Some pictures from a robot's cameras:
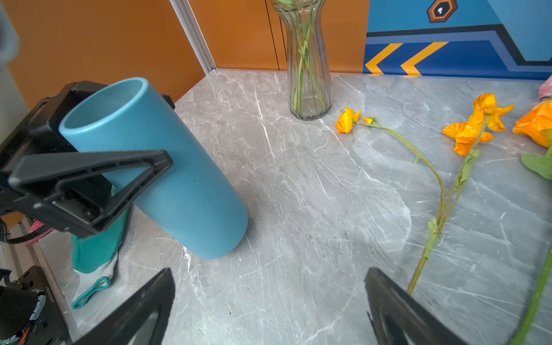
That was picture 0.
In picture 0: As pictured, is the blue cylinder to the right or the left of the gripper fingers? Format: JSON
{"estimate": "left"}

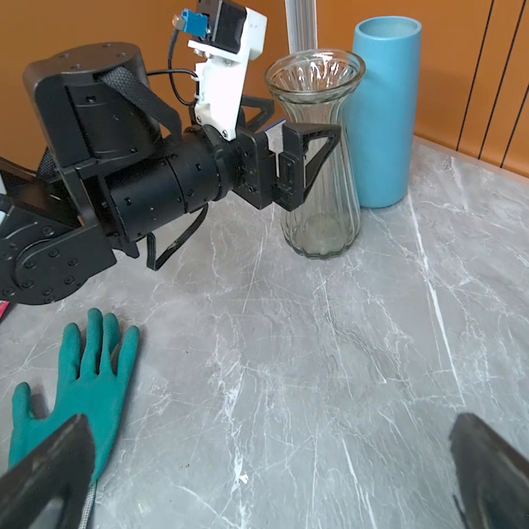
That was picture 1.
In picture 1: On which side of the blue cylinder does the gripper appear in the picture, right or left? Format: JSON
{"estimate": "left"}

